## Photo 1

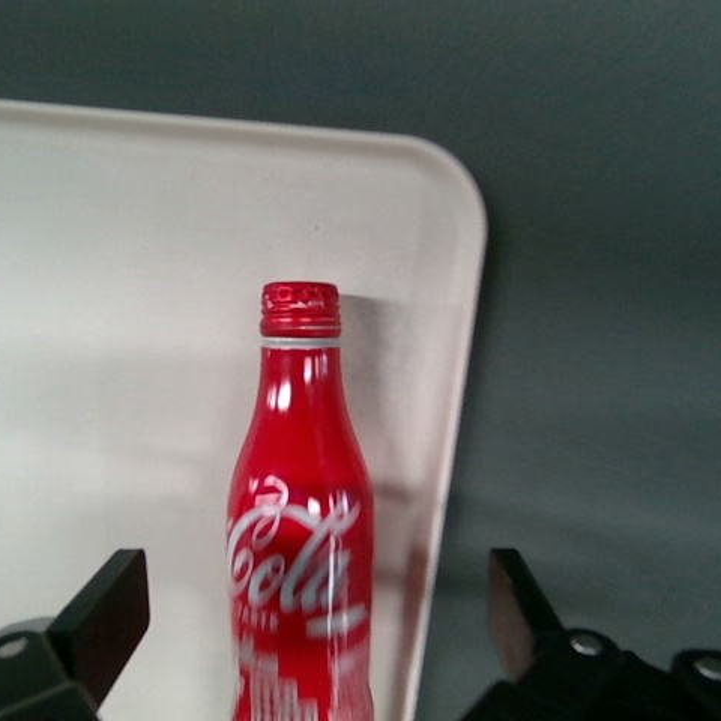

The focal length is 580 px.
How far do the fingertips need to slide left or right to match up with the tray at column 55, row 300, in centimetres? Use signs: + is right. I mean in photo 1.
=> -11.9
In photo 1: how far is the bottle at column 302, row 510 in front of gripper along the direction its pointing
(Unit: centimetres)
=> 3.1
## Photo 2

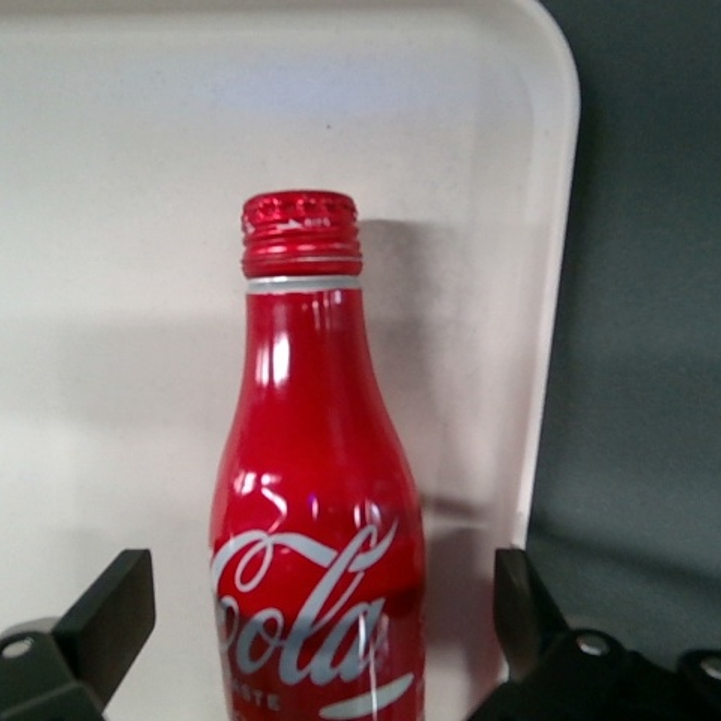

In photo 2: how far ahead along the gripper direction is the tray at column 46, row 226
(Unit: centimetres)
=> 4.7
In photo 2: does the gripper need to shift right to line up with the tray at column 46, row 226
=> no
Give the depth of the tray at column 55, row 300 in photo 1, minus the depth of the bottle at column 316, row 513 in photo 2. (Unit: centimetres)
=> 12.7
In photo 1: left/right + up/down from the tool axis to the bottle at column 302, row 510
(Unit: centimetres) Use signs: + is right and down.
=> (-0.5, -0.2)
